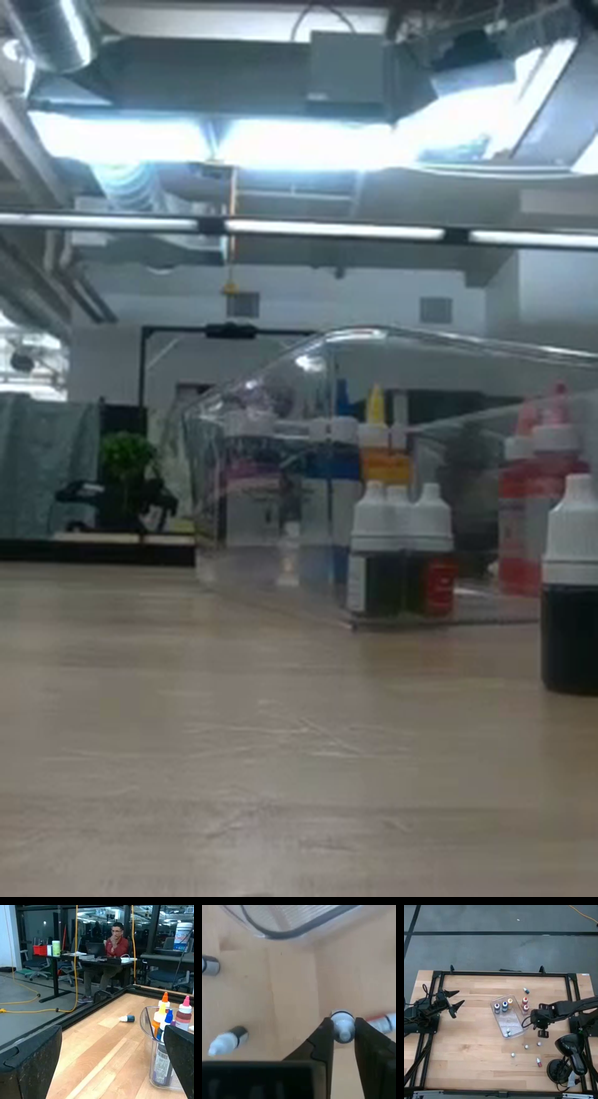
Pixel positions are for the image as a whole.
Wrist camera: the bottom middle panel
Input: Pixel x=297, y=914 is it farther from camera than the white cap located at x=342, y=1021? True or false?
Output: true
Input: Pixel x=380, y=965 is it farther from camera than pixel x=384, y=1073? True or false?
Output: true
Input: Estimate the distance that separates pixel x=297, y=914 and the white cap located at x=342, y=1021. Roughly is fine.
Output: Roughly 5 inches in a straight line.
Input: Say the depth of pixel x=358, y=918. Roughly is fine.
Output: Approximately 7 inches.
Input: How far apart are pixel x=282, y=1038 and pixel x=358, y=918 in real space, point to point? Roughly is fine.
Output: Looks like 6 inches.
